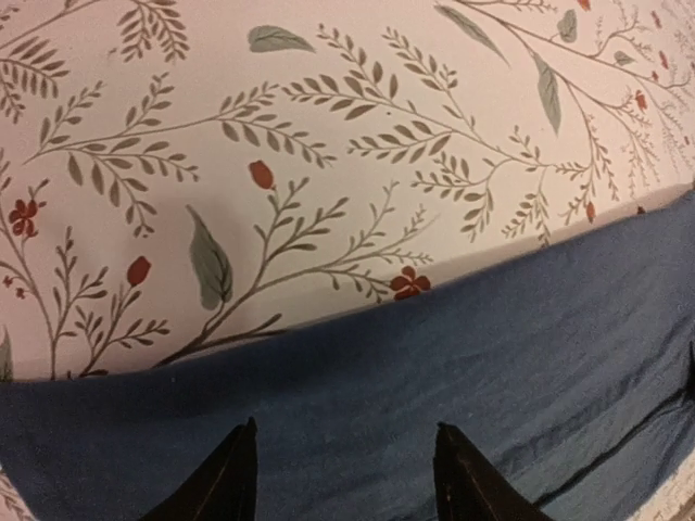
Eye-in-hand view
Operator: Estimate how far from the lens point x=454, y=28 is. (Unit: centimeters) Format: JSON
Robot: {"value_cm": 12.9}
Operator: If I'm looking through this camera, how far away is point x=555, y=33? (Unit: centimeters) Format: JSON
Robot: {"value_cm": 14.5}
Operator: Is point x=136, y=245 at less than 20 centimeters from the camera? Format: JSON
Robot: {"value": true}
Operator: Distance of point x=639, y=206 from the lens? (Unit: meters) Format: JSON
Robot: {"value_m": 0.170}
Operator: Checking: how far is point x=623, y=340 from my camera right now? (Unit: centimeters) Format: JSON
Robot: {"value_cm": 17.0}
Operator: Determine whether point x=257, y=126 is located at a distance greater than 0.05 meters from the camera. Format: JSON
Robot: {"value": true}
